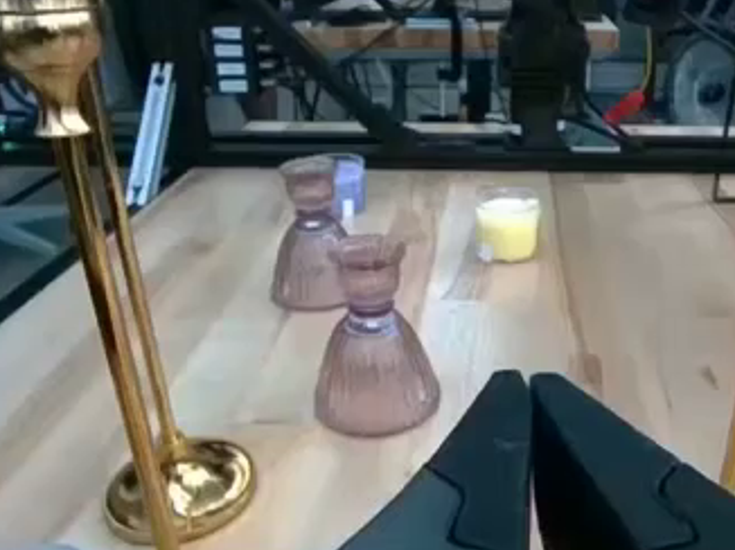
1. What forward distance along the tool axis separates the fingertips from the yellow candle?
about 0.436 meters
